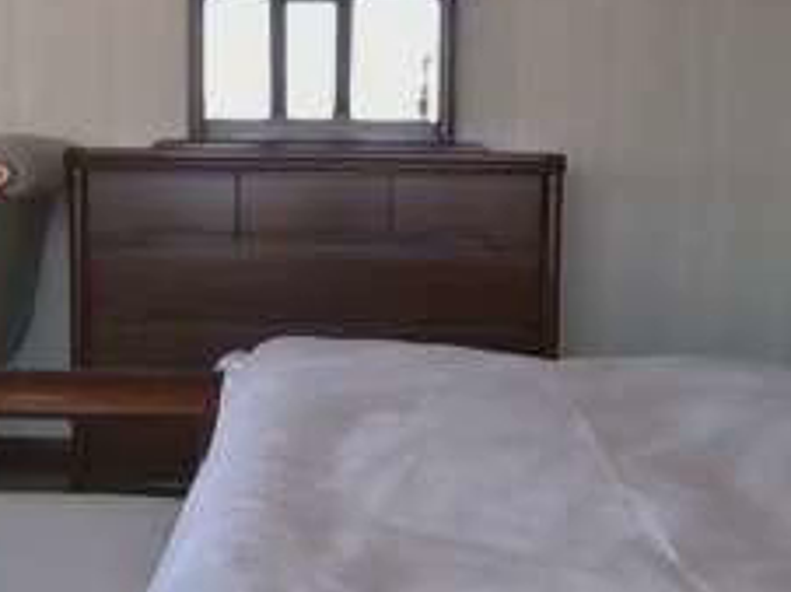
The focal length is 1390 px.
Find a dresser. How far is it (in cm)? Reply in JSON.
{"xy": [208, 246], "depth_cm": 323.7}
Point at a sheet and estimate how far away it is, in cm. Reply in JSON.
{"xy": [449, 558], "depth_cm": 85.4}
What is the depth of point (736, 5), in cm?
362.5
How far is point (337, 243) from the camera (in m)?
3.23
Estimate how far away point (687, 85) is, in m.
3.65
